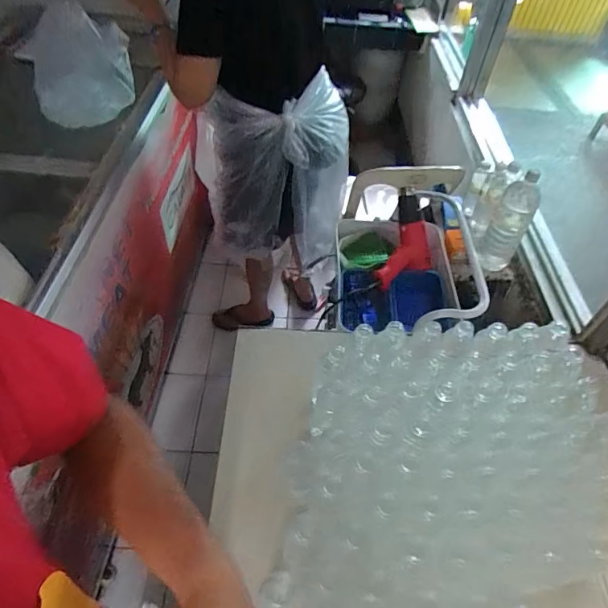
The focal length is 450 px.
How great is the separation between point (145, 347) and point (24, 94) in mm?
1016

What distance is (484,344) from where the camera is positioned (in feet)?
2.455

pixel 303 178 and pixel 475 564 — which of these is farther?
pixel 303 178

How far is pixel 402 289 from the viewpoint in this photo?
45.48 inches

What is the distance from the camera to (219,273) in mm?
2111

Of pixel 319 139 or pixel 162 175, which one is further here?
pixel 162 175

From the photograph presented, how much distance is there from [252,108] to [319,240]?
69.3cm

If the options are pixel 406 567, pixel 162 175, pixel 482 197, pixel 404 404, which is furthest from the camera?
pixel 162 175

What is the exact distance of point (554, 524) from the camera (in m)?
0.570

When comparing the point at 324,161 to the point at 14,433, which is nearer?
the point at 14,433

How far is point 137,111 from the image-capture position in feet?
4.166

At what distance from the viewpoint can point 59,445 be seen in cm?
40.0

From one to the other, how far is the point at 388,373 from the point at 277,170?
2.530ft

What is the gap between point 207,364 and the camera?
186.4 cm

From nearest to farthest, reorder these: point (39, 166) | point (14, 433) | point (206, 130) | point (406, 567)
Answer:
point (14, 433) → point (406, 567) → point (39, 166) → point (206, 130)

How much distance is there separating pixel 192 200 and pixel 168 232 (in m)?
0.322

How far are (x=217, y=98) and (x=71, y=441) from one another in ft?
3.267

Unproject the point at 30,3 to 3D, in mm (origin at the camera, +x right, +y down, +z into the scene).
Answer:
(-845, -927, 1397)

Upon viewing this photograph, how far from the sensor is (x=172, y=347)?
190.7 centimetres

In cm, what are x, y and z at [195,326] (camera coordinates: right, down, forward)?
(-47.6, 9.7, 197.6)

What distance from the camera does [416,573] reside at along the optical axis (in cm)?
52.4

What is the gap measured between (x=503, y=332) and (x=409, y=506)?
36.0cm

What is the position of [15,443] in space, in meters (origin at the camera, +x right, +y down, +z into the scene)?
(-0.204, 0.099, 0.321)
